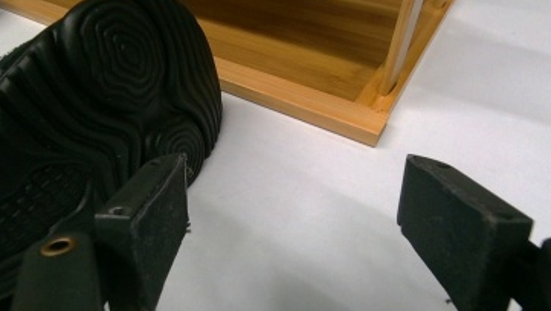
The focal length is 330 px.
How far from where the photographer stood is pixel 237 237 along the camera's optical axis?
146mm

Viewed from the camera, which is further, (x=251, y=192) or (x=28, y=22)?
(x=28, y=22)

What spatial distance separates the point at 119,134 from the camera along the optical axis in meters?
0.119

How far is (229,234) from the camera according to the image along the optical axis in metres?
0.147

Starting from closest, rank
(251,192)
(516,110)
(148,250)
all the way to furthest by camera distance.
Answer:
(148,250) → (251,192) → (516,110)

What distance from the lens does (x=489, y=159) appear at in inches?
6.91

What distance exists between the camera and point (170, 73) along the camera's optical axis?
0.445 ft

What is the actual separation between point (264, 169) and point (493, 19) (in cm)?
24.5

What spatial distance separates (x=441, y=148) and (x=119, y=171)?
159 millimetres

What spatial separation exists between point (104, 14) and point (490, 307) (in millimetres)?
133

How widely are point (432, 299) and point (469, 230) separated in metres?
0.069

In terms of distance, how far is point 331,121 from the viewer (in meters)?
0.185

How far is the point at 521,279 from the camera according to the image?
6.8 centimetres

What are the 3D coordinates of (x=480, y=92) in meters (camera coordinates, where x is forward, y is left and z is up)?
(0.213, -0.128, 0.040)

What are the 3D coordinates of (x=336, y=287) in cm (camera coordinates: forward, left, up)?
(13.1, -2.4, -5.2)

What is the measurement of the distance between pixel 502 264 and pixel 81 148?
0.120 m

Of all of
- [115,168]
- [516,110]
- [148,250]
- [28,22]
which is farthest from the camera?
[28,22]

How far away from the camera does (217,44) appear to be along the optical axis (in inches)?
9.72

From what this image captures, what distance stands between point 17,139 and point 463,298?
4.85 inches

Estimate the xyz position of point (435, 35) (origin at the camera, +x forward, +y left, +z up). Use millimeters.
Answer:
(261, -124, 93)

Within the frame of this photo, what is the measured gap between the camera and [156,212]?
0.075 m

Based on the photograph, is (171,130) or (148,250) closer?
(148,250)
